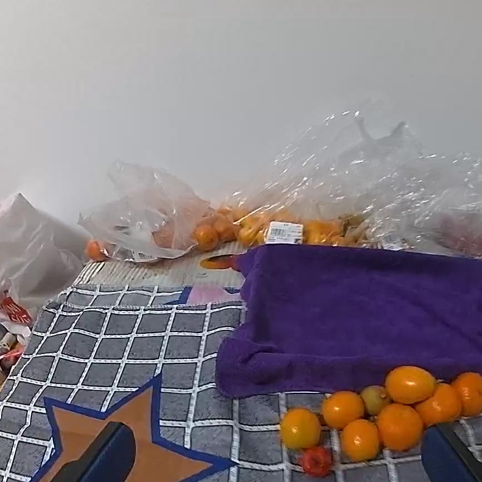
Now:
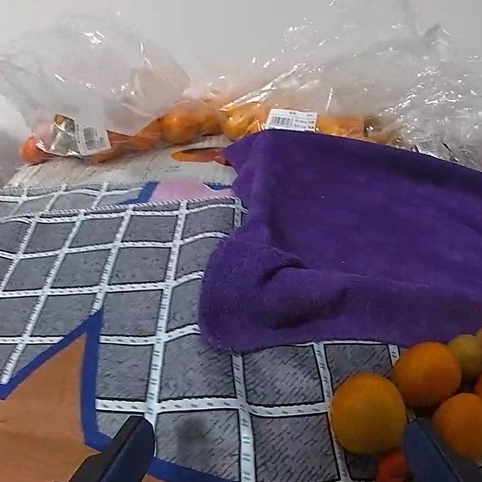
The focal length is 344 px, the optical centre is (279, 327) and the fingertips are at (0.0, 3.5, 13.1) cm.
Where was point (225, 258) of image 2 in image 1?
[227, 347]
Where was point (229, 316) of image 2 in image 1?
[231, 378]
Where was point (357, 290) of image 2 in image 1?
[299, 363]
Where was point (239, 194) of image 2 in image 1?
[244, 298]
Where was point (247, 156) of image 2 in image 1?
[251, 268]
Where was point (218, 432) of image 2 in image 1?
[221, 436]
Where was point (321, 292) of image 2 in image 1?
[278, 365]
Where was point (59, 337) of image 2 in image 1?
[135, 388]
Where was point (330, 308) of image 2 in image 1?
[286, 375]
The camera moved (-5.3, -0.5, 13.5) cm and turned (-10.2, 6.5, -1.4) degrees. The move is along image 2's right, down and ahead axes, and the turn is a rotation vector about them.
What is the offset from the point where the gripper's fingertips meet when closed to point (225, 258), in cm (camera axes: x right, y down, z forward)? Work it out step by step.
In image 1: (227, 347)
Lens distortion: small
Corrected for the turn = (227, 347) rotated by (10.2, -6.5, 1.4) degrees = (186, 283)
Shift in x = 186 - 225 = -39 px
Pixels from centre = 186 - 279 = -93 px
Depth = (focal length * move right - pixels from centre * move ahead) / shift = (344 * (-5.3) - (-93) * 13.5) / (-39) = (-1823.2 - (-1255.5)) / (-39) = -567.7 / (-39) = 14.6 cm
Right of the camera = (x - centre x) * depth / focal length = (225 - 279) * 14.6 / 344 = -2.3 cm
Down from the camera = (y - centre y) * depth / focal length = (258 - 327) * 14.6 / 344 = -2.9 cm
Offset = (right, down, depth) - fingertips = (-2.3, -2.9, 14.6) - (0.0, 3.5, 13.1) = (-2.3, -6.4, 1.5) cm
Between the fingers? no
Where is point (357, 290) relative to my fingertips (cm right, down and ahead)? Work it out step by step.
In image 1: (299, 363)
Lens distortion: small
Corrected for the turn = (299, 363) rotated by (10.2, -6.5, 1.4) degrees = (260, 302)
Shift in x = 260 - 357 = -97 px
Pixels from centre = 260 - 279 = -19 px
Depth = (focal length * move right - pixels from centre * move ahead) / shift = (344 * (-5.3) - (-19) * 13.5) / (-97) = (-1823.2 - (-256.5)) / (-97) = -1566.7 / (-97) = 16.2 cm
Right of the camera = (x - centre x) * depth / focal length = (357 - 279) * 16.2 / 344 = 3.7 cm
Down from the camera = (y - centre y) * depth / focal length = (290 - 327) * 16.2 / 344 = -1.7 cm
Offset = (right, down, depth) - fingertips = (3.7, -1.7, 16.2) - (0.0, 3.5, 13.1) = (3.7, -5.2, 3.1) cm
Between the fingers? no
